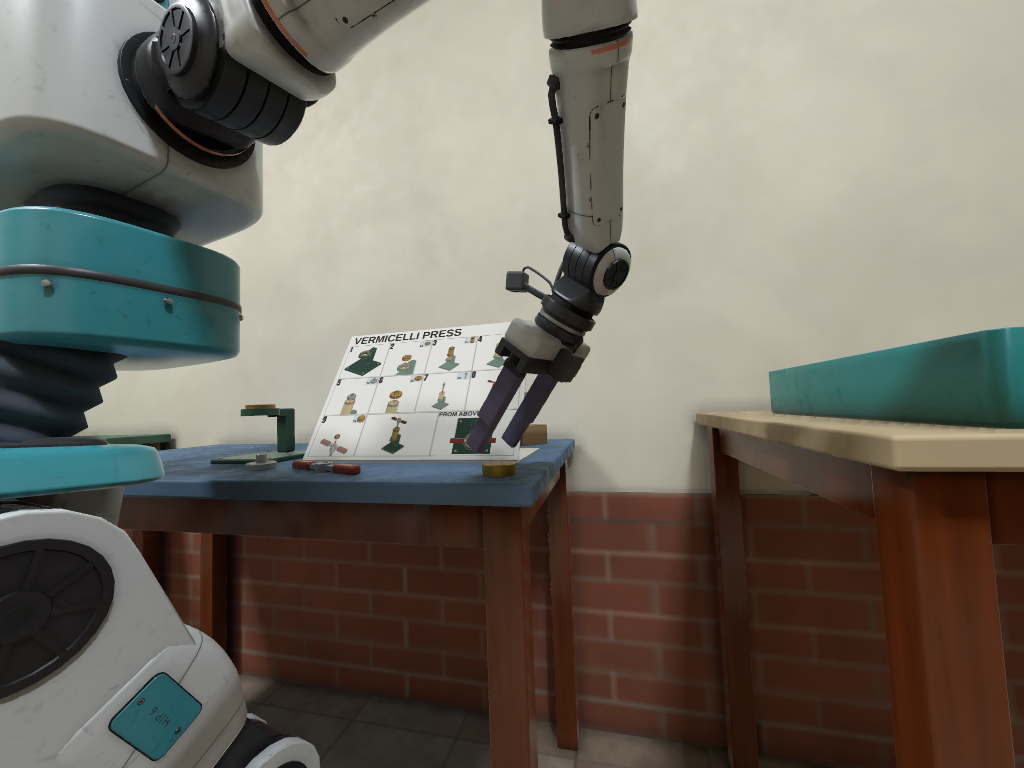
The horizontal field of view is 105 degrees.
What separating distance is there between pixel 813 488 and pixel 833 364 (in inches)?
6.80

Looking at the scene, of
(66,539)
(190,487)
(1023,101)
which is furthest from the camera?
(1023,101)

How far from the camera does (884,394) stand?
437 mm

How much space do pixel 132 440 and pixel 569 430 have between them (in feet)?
4.566

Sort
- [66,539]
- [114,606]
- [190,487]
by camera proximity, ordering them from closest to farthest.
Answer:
[66,539] < [114,606] < [190,487]

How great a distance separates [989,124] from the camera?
870 millimetres

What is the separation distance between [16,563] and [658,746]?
4.027 ft

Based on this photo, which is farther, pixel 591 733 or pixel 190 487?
pixel 591 733

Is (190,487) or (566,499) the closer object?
(190,487)

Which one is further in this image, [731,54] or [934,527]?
[731,54]

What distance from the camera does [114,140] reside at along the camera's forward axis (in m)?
0.345

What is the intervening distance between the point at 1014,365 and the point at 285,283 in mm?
1551

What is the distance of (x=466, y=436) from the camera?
0.684m

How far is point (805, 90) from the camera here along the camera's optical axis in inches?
37.83

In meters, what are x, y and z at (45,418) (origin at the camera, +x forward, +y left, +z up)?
(0.356, 0.422, -0.031)

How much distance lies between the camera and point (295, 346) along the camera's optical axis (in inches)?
50.50

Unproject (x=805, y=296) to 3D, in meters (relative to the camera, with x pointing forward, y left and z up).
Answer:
(0.940, -0.702, 0.209)

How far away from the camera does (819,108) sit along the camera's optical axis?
952 mm

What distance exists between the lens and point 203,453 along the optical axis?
3.314ft

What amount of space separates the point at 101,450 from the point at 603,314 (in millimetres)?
962

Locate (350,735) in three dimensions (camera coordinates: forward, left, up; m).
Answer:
(1.013, 0.416, -0.906)

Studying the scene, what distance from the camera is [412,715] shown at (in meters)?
1.072

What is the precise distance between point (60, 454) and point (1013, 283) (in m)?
1.564
